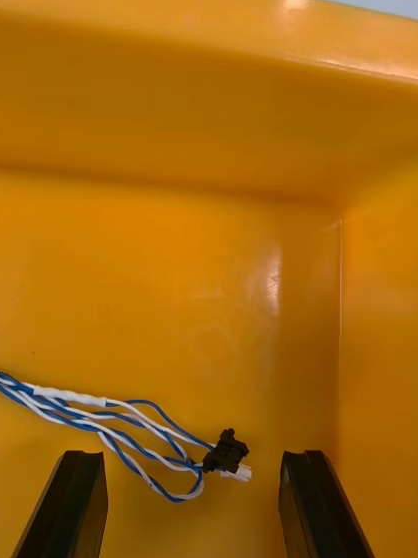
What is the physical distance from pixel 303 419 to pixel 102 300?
79 mm

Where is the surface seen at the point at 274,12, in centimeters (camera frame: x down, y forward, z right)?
(-5.1, 7.4, 1.3)

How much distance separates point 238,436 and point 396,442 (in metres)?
0.048

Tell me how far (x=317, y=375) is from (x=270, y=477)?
3.8 centimetres

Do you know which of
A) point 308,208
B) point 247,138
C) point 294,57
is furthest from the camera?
point 308,208

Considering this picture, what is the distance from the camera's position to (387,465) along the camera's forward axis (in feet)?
0.396

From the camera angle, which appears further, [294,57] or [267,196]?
[267,196]

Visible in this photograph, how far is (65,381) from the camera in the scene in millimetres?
121

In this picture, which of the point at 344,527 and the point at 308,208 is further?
the point at 308,208

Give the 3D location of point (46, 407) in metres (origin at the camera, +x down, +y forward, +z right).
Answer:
(0.038, 0.117, -0.049)

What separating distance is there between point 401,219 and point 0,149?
0.392ft

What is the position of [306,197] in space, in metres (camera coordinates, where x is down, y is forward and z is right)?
(-0.029, 0.140, 0.034)

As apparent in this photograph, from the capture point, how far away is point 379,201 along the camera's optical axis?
12.9cm

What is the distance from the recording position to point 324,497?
8.7 centimetres

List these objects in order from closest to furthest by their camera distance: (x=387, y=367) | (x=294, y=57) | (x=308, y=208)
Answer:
(x=294, y=57) → (x=387, y=367) → (x=308, y=208)

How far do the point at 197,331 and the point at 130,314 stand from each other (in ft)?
0.075

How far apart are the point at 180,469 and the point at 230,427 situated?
0.81 inches

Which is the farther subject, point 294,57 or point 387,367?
point 387,367

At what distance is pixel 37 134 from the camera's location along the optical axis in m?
0.101

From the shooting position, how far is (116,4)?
0.067 meters

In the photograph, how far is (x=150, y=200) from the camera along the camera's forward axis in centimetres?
13.1

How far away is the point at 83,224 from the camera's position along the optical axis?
0.126 m

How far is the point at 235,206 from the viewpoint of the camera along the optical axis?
0.453 feet
